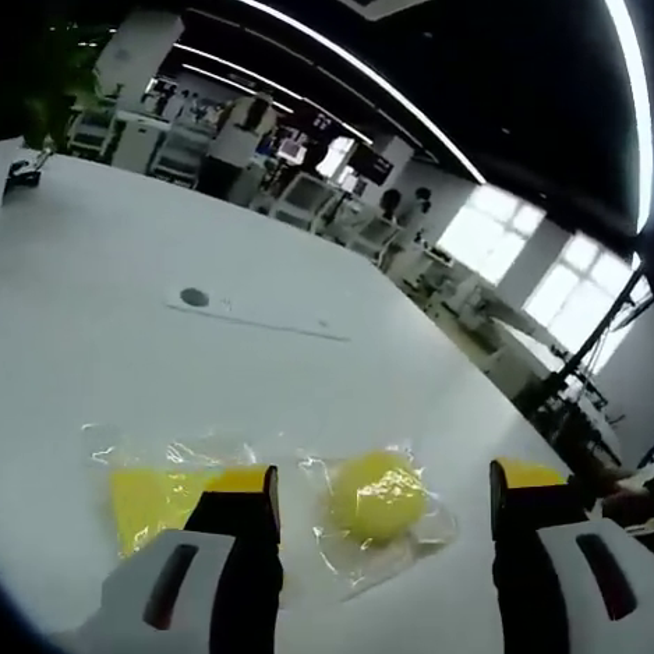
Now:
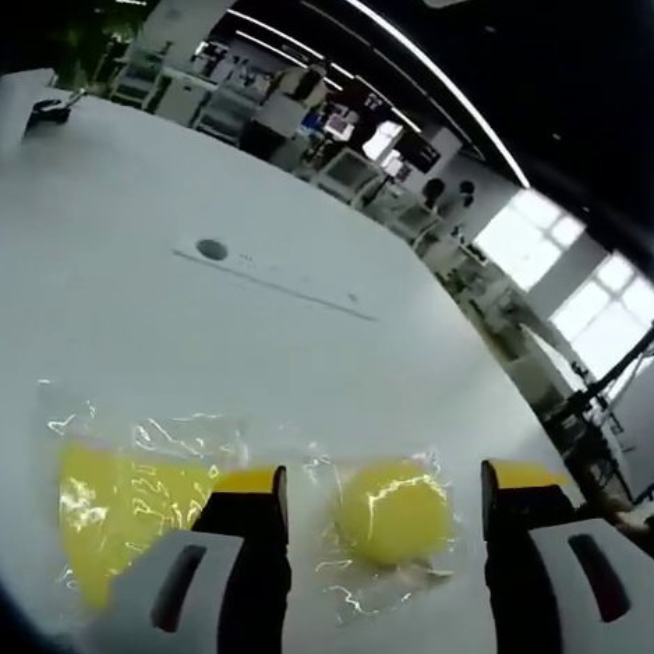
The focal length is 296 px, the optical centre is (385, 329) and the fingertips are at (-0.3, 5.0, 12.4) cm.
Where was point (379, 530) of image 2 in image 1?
[367, 513]
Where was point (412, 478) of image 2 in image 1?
[390, 467]
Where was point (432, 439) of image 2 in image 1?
[410, 436]
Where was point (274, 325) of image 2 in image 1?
[259, 356]
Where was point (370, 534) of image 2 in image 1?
[357, 517]
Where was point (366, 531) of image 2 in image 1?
[353, 516]
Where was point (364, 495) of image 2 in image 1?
[351, 486]
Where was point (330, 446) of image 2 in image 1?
[321, 447]
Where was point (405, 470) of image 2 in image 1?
[383, 460]
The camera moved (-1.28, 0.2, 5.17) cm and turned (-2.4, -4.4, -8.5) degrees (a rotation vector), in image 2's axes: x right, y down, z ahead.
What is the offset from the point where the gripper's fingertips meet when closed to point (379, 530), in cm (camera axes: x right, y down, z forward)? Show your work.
Match in image 1: (367, 513)
Lens distortion: too large to triangulate
Depth by eye ≈ 14.5 cm
Right of the camera ≈ -0.3 cm
Down from the camera ≈ 11.9 cm
Offset = (right, down, depth) - fingertips = (-0.3, 11.9, 14.5) - (-0.3, 5.0, 12.4) = (0.0, 6.9, 2.1) cm
Between the fingers? no
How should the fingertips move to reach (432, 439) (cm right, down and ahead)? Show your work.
Match in image 1: (410, 436)
Lens distortion: too large to triangulate
Depth by eye ≈ 31.2 cm
Right of the camera ≈ 5.3 cm
Down from the camera ≈ 12.4 cm
Offset = (right, down, depth) - fingertips = (5.3, 12.4, 31.2) - (-0.3, 5.0, 12.4) = (5.6, 7.4, 18.8) cm
Between the fingers? no
